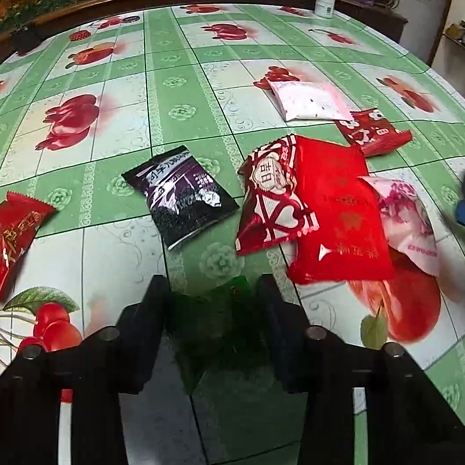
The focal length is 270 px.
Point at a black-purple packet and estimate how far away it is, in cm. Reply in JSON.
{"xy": [180, 194], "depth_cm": 14.4}
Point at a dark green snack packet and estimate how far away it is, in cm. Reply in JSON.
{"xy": [212, 327], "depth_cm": 11.6}
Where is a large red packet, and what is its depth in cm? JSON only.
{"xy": [338, 223], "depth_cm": 12.7}
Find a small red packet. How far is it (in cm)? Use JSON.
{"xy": [374, 133], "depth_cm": 17.3}
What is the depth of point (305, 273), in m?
0.12
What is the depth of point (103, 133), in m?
0.20
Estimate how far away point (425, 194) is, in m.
0.16
